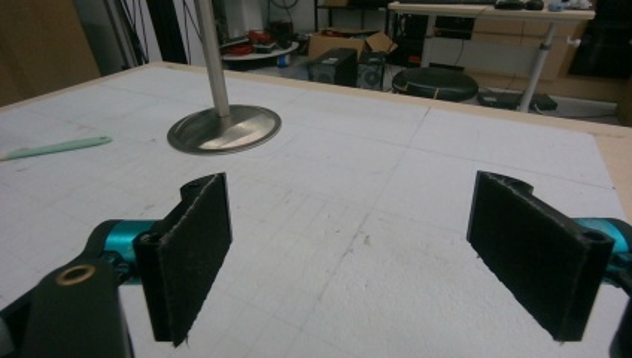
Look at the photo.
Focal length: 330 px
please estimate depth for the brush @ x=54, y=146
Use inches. The brush @ x=54, y=146 lies at roughly 15.7 in from the camera.
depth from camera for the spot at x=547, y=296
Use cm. In this image, the depth of the spot at x=547, y=296 is roughly 7.2 cm.
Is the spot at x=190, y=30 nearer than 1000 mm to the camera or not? No.
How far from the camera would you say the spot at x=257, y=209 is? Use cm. The spot at x=257, y=209 is at a depth of 29.1 cm.
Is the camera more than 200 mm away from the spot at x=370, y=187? Yes.
